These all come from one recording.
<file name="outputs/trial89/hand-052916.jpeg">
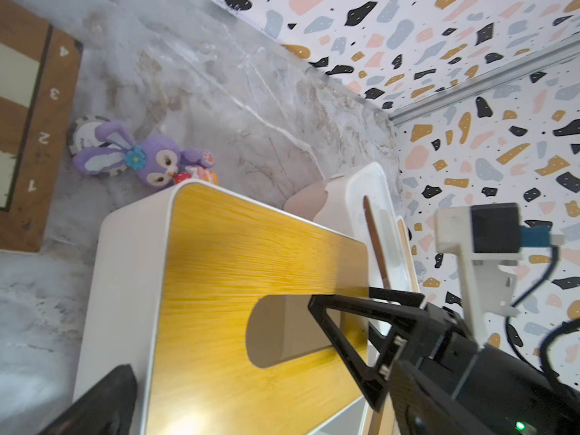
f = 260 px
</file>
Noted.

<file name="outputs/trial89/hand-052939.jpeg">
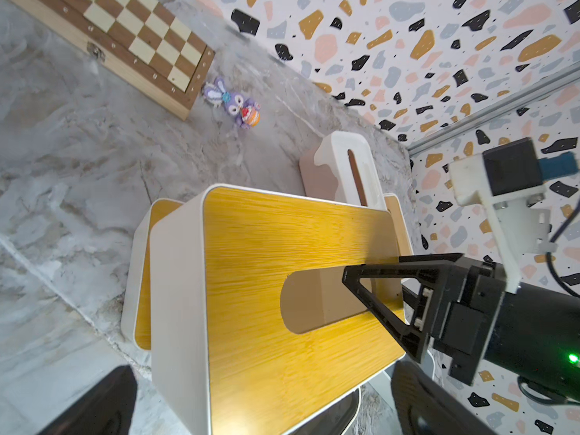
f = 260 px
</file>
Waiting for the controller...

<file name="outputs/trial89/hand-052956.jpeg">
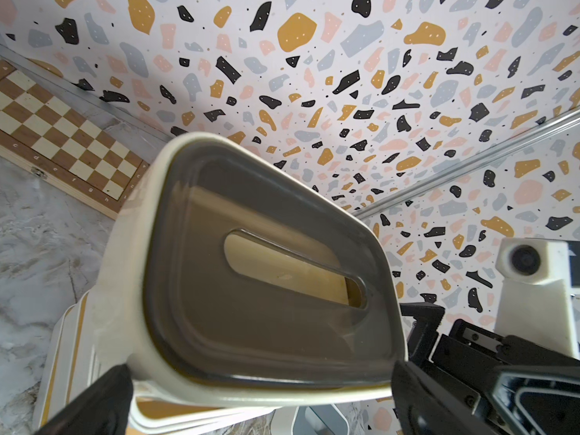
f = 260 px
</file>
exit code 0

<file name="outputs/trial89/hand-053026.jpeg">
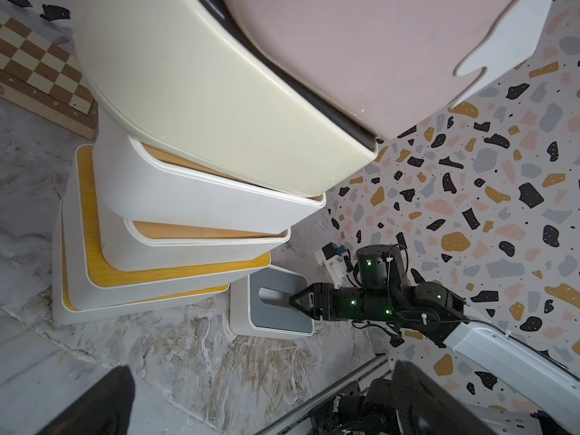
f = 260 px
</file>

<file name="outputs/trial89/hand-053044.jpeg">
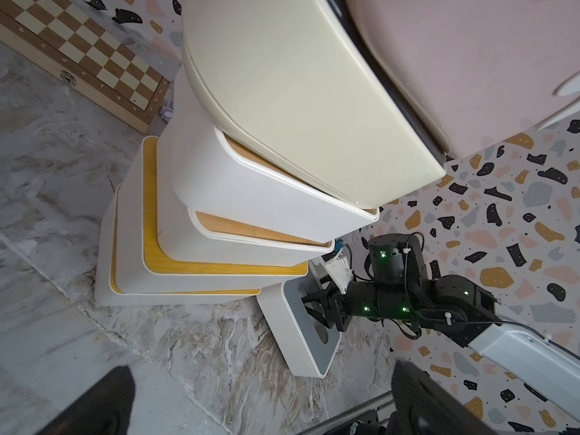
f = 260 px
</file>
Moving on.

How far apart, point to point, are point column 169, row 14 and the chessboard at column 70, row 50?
23.2 cm.

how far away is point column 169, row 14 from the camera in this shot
52.3 cm.

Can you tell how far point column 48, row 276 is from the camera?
28.1 cm.

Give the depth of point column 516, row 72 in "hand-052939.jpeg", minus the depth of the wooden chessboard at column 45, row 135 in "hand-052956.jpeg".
32.2 cm.

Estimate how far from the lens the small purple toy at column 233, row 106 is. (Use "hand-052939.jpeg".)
42.0 cm.

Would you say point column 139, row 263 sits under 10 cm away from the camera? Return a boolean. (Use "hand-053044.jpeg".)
False

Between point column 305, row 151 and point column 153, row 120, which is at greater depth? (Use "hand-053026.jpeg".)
Point column 305, row 151.

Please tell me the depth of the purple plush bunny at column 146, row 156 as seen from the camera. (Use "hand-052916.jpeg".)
17.3 cm.

